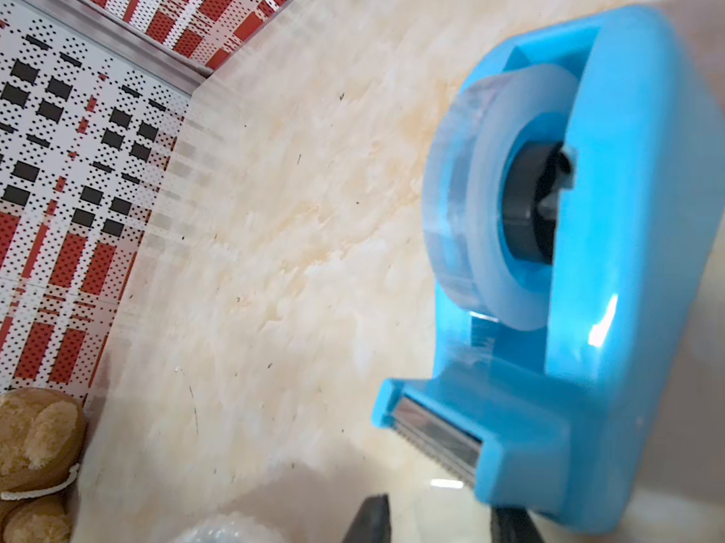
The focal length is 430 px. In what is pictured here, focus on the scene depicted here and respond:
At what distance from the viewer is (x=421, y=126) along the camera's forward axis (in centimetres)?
19.8

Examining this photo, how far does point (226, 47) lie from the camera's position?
0.648 metres

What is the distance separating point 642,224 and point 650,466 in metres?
0.053

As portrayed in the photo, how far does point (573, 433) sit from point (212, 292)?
32.0cm

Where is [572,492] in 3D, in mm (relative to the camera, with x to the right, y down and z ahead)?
(42, 41, 78)

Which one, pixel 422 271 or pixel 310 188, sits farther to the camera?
pixel 310 188

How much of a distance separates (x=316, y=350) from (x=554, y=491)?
0.145m

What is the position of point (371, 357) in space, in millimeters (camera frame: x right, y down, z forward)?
(5, 33, 175)

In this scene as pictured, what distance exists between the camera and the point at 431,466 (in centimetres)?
13.4

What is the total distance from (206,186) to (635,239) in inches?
18.01

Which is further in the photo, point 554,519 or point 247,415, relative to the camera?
point 247,415

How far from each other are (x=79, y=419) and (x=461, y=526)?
21.43 inches

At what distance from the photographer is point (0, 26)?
627 mm

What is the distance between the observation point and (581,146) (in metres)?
0.076

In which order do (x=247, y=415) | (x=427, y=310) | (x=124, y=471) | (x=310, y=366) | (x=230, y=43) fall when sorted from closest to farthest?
1. (x=427, y=310)
2. (x=310, y=366)
3. (x=247, y=415)
4. (x=124, y=471)
5. (x=230, y=43)

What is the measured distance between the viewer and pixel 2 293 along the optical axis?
0.630 metres

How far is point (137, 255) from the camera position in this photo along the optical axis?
71.1 cm

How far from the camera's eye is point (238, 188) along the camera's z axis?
38.4 cm

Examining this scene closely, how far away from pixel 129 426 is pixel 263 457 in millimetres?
266

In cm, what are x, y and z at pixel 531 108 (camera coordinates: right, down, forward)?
(3.4, -3.0, 8.3)

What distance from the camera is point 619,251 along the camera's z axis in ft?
0.235

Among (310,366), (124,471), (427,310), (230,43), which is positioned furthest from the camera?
(230,43)

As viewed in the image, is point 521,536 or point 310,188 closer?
point 521,536
